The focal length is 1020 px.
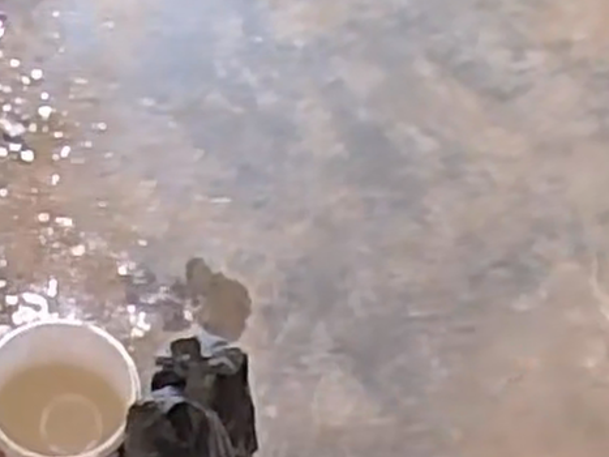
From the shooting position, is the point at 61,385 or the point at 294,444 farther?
the point at 294,444

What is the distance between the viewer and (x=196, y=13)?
69.93 inches

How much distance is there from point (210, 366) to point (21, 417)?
9.11 inches

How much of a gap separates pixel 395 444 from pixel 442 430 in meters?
0.069

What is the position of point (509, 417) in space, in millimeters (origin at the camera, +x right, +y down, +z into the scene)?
(262, 248, 1461)

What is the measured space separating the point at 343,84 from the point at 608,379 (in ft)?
1.964

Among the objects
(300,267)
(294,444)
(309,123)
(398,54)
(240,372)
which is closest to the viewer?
(240,372)

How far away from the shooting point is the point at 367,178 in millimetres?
1642

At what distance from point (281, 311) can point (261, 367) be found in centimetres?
8.6

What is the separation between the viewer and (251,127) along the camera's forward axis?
1653 mm

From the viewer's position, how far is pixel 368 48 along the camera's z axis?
6.001 feet

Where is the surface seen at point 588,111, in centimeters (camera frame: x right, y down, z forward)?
(46.7, -20.1, 186.0)

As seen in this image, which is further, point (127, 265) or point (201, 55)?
point (201, 55)

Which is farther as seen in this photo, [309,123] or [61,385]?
[309,123]

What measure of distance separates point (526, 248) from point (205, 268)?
498 mm

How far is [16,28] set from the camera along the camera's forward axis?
163.1 centimetres

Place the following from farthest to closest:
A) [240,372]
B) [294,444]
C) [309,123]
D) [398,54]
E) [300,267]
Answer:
1. [398,54]
2. [309,123]
3. [300,267]
4. [294,444]
5. [240,372]

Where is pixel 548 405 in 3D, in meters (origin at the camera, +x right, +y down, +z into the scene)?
(0.316, 0.235, 1.485)

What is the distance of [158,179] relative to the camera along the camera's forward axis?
1568 millimetres

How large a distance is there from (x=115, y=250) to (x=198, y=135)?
0.854ft

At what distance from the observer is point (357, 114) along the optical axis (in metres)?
1.721

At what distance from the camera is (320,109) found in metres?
1.687

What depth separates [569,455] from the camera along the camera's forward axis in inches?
57.21
